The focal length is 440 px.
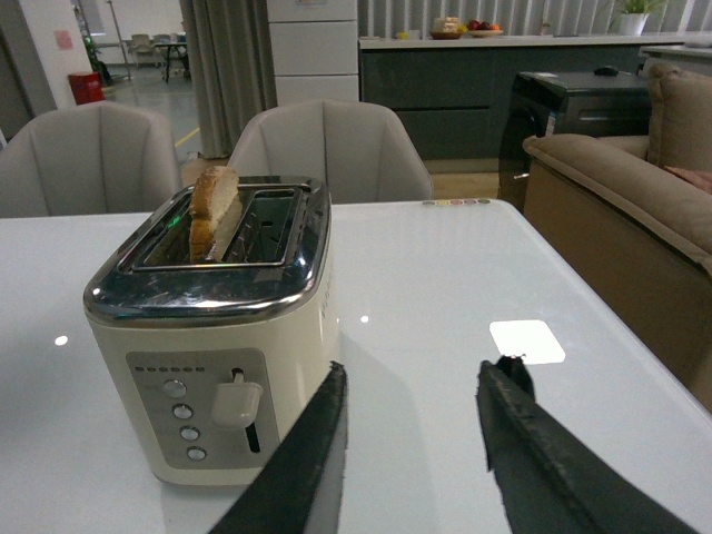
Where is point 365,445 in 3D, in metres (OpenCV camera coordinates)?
(0.007, 0.156, 0.399)

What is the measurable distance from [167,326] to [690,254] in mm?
1121

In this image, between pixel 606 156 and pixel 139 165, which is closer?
pixel 139 165

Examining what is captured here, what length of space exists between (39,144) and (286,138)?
57.9cm

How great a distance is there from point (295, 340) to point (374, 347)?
24.8cm

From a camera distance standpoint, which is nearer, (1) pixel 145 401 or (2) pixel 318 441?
(2) pixel 318 441

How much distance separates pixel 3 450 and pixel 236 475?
0.248 meters

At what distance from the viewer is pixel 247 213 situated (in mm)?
389

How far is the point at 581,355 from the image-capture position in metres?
0.495

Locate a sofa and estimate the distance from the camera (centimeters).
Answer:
(624, 190), 123.2 centimeters

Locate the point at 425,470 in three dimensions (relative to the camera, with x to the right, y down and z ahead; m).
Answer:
(0.058, 0.169, 0.377)

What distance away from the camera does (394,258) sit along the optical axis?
69.4 centimetres

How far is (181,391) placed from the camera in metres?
0.276

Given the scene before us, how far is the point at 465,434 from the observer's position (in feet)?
1.336

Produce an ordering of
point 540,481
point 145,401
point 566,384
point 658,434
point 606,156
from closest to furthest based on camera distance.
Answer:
1. point 540,481
2. point 145,401
3. point 658,434
4. point 566,384
5. point 606,156

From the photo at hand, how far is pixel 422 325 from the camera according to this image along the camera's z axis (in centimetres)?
54.8

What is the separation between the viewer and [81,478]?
0.374 meters

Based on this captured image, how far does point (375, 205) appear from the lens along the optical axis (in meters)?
0.877
